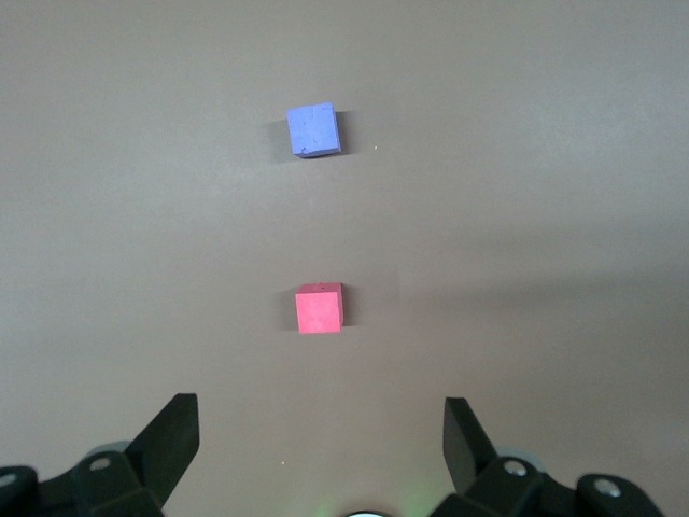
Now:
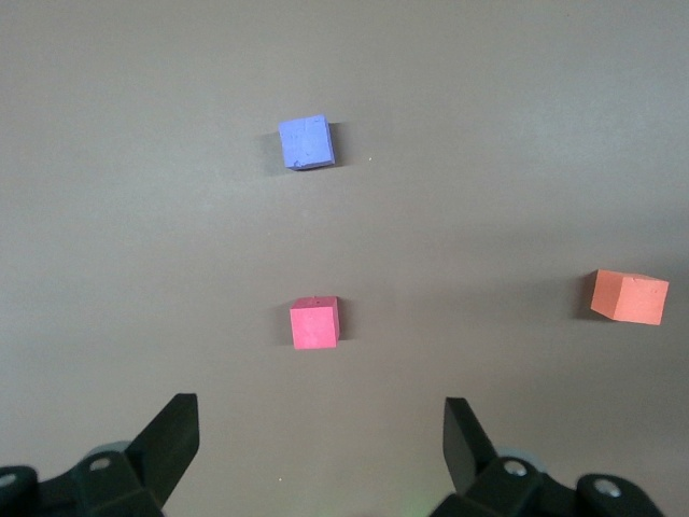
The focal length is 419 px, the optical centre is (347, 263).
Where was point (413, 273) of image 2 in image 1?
[417, 260]
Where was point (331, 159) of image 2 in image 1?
[337, 147]
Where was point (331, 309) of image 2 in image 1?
[335, 295]
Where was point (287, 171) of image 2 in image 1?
[294, 159]
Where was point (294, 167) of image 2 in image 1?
[301, 154]
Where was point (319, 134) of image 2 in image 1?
[326, 121]
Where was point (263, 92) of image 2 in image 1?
[271, 80]
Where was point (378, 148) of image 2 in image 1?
[384, 136]
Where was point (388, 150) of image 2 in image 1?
[393, 139]
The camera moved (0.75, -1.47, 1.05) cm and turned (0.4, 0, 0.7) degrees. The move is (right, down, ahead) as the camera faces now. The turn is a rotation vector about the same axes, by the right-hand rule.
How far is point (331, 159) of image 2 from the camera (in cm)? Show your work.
Same point in image 1: (337, 147)
Lens distortion: small
Without the rotation = (337, 147) rotated by (-0.4, 0, -0.7) degrees = (336, 150)
Disparity in y = 150 - 159 = -9 px, too small to triangulate
Estimated depth: about 54.0 cm
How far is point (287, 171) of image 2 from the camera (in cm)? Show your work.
Same point in image 1: (294, 159)
Lens distortion: small
Without the rotation = (294, 159) rotated by (-0.4, 0, -0.7) degrees = (293, 163)
Disparity in y = 163 - 171 = -8 px, too small to triangulate
Estimated depth: about 60.1 cm
